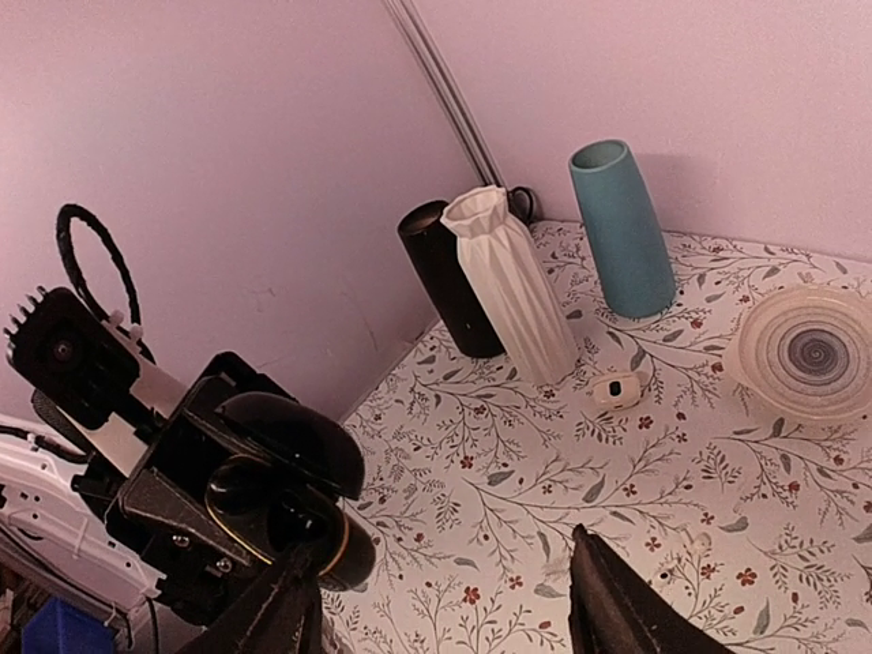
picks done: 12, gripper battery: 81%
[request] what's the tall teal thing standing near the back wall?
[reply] a teal vase
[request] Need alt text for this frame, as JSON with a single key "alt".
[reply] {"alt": "Wrist camera view of a floral-patterned tabletop with several upright containers, a round dish and robot hardware on the left"}
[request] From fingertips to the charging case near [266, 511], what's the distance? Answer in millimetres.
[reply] 49 millimeters.
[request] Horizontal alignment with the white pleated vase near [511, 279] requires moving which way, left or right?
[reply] Right.
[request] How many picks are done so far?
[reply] 12 picks are done so far.
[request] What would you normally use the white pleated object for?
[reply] It's normally used to hold flowers.
